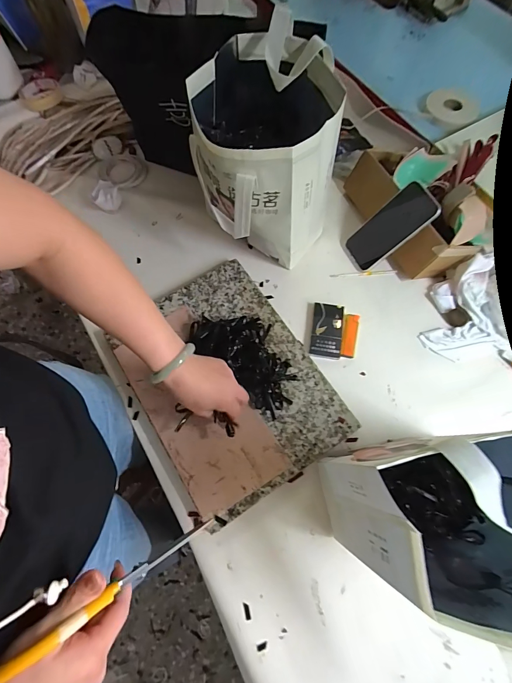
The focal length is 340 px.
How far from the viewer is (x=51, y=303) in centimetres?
138.2

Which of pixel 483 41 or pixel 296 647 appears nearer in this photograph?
pixel 296 647

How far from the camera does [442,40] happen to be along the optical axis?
0.800 metres

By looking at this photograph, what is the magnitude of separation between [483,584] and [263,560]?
279 millimetres

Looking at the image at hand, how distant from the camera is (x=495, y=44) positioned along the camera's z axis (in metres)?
0.817

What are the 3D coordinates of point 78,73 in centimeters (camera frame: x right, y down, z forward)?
(-40.7, -61.5, 77.7)

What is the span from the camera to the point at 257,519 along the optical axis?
1.692 ft

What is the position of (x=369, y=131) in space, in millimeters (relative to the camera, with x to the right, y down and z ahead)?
(255, -471, 759)

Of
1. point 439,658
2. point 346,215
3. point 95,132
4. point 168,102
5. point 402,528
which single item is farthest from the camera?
point 95,132

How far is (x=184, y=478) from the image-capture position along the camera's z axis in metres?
0.512

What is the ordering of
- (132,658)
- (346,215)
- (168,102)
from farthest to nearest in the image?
(132,658)
(346,215)
(168,102)

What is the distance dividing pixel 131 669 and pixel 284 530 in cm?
92.5

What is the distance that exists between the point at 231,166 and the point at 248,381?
0.988 feet

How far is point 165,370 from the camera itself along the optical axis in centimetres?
40.6

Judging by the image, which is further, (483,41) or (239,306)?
(483,41)

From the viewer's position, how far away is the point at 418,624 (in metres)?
0.464

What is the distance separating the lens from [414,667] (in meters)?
0.448

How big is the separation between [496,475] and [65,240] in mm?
404

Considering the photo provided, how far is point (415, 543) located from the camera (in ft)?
0.849

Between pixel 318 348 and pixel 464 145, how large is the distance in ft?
1.438

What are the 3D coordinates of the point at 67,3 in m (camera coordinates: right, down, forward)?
(-0.408, -0.731, 0.732)

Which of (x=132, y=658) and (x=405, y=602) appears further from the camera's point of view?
(x=132, y=658)

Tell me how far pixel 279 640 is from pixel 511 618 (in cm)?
31.0
